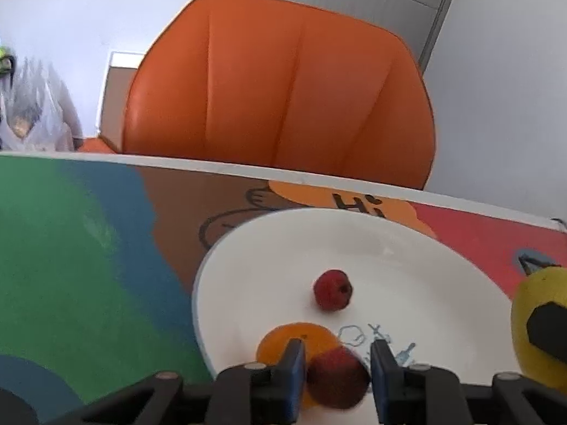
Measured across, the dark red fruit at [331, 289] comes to 0.023m.
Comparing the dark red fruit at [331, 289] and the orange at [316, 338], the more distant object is the dark red fruit.
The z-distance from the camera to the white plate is 0.269m.
